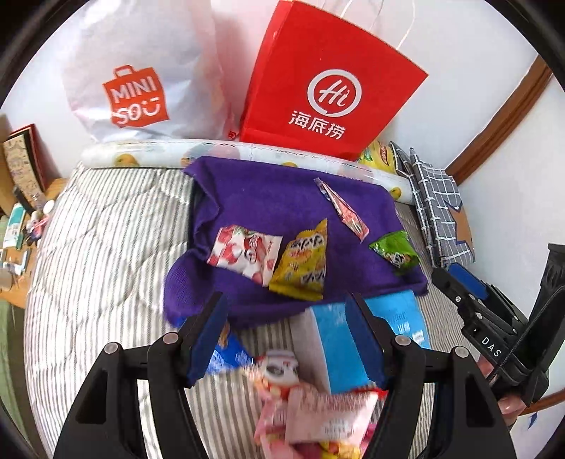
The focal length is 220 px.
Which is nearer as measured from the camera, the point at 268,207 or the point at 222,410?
the point at 222,410

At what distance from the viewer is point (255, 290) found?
0.23 metres

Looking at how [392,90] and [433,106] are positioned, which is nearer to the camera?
[392,90]

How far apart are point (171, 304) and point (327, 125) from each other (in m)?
0.34

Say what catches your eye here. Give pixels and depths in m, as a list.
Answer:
- purple towel (283,198): 0.317 m

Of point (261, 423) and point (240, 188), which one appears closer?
point (261, 423)

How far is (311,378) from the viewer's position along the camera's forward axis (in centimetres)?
17.6

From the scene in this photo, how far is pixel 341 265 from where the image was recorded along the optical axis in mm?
292

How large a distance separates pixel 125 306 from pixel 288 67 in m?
0.35

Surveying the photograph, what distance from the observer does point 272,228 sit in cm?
28.5

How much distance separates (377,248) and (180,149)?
32.1 cm

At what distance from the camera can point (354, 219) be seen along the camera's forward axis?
0.33m

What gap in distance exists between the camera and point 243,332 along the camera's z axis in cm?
20.6

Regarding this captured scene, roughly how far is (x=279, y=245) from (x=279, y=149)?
0.15m

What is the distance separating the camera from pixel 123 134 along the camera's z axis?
219mm

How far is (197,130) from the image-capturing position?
269 mm

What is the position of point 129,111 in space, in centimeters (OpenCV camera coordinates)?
(-21.2, -17.3, 19.6)

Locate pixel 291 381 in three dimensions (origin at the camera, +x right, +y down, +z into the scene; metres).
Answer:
(0.003, 0.112, 0.147)
